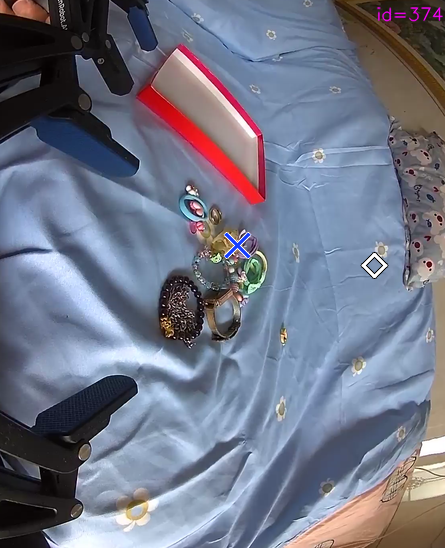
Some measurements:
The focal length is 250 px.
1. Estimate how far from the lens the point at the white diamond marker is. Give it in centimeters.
59.3 cm
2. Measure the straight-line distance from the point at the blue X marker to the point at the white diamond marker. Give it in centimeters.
49.2 cm
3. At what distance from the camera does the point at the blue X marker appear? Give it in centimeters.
32.0 cm
